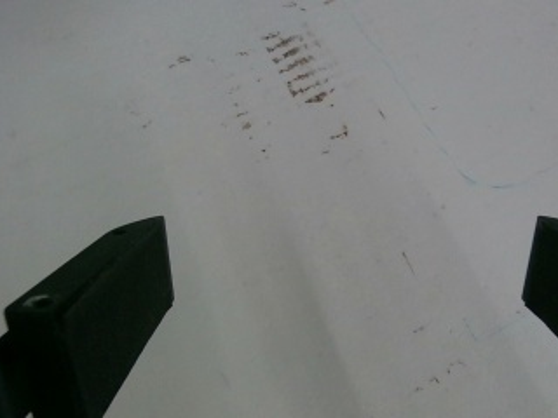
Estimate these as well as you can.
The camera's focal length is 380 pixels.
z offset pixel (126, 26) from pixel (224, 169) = 1.8 inches
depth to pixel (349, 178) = 9.7 inches
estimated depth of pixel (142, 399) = 8.2 inches
